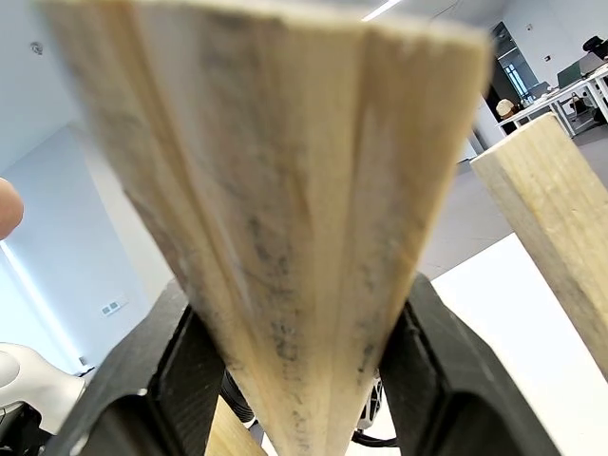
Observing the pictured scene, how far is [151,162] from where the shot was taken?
4.3cm

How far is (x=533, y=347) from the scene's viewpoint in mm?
329

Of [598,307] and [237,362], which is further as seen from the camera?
[598,307]

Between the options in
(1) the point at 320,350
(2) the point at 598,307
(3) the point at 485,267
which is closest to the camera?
(1) the point at 320,350

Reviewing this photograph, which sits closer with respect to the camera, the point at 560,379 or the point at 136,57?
the point at 136,57

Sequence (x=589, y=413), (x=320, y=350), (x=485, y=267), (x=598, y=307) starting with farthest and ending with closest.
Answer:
(x=485, y=267) → (x=589, y=413) → (x=598, y=307) → (x=320, y=350)

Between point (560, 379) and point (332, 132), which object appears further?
point (560, 379)

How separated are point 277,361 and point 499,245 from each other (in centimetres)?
69.3

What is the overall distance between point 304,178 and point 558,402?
1.146ft

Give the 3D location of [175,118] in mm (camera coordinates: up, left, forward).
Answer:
(17, 16, 38)

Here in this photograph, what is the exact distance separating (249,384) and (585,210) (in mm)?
154

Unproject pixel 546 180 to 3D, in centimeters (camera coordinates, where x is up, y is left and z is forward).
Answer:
(2.9, -10.7, 12.6)

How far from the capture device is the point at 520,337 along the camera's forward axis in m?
0.35

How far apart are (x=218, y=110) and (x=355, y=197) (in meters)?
0.02

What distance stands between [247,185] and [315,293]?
23 mm

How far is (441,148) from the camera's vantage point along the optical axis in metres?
0.04

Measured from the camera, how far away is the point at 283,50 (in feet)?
0.10

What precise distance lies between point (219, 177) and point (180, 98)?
1.1 cm

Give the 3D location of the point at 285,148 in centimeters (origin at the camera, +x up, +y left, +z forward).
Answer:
(1.3, 0.2, 3.8)

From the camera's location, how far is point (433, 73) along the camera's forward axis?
1.36 inches

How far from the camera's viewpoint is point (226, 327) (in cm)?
6.1

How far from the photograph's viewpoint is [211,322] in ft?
0.20

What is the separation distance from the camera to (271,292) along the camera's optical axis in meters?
0.05
